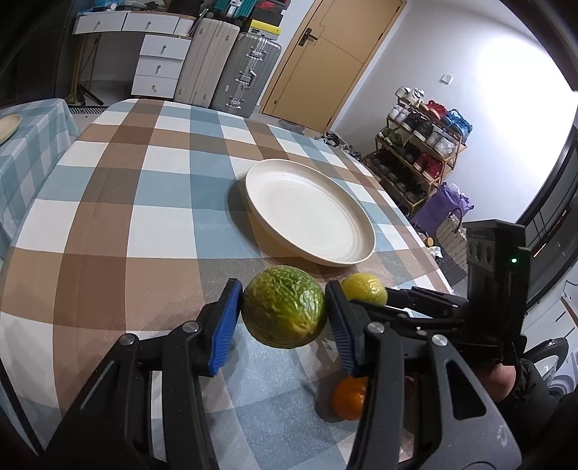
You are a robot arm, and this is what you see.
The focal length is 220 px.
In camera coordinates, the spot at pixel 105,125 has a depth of 25.3 centimeters.
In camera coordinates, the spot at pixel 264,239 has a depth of 24.3 centimeters.
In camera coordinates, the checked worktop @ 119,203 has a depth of 18.3 centimeters.
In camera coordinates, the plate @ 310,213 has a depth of 31.3 centimeters.
